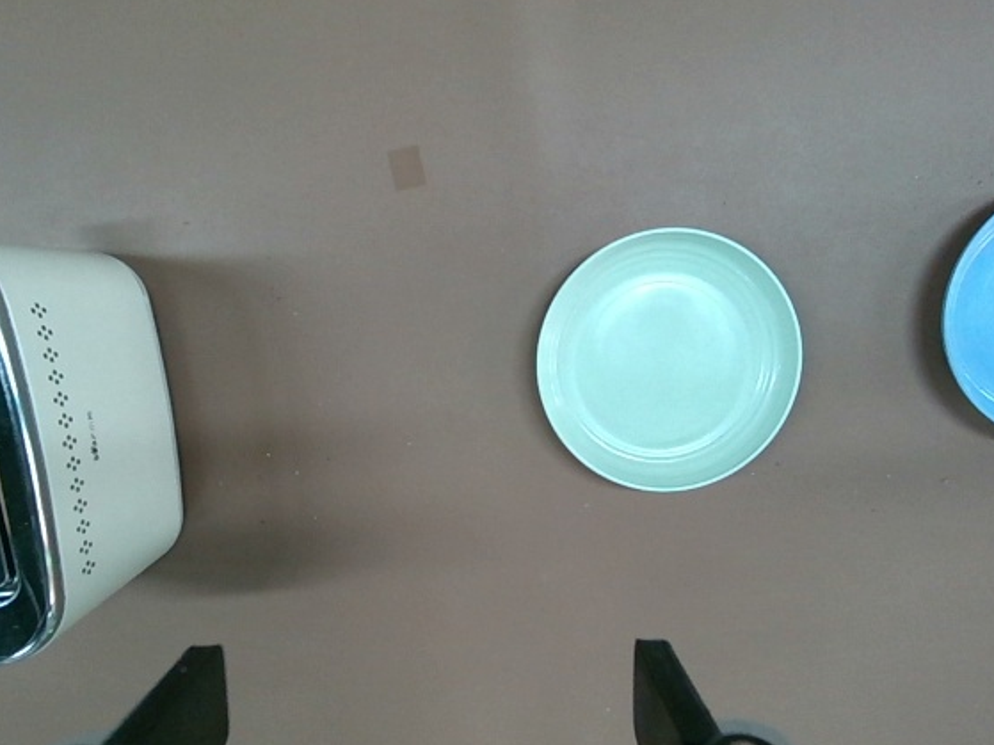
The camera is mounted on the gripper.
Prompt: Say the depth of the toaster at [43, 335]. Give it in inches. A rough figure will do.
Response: 16 in.

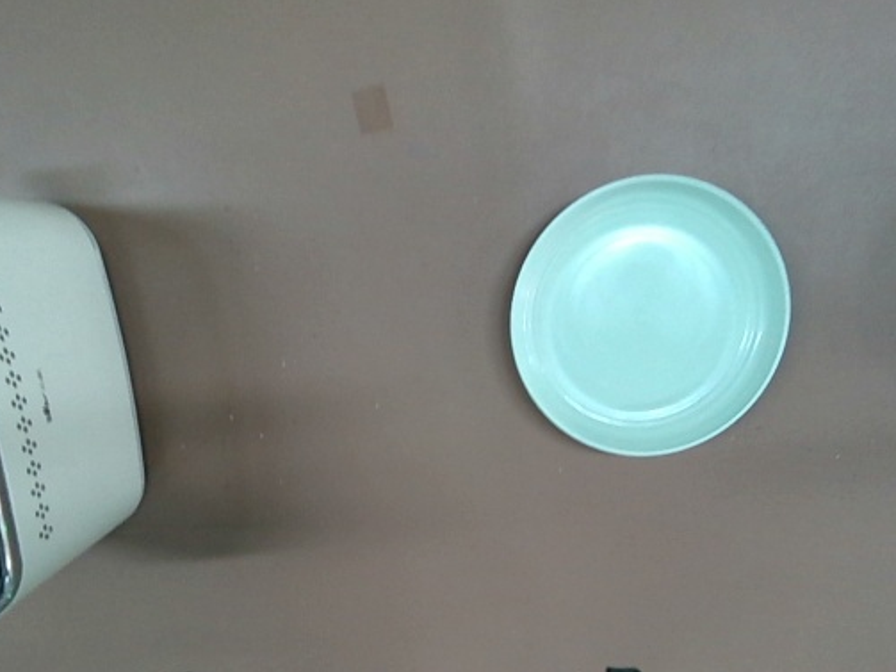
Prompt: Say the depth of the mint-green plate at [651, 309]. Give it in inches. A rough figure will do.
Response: 20 in.

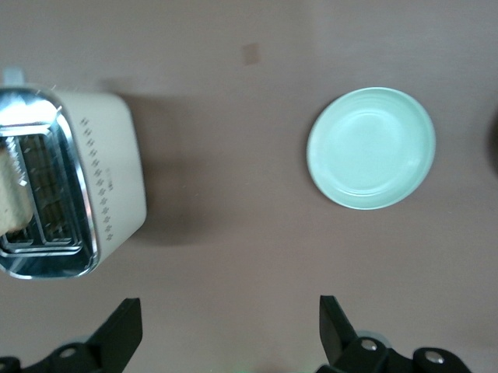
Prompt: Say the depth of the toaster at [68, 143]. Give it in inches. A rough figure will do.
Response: 14 in.

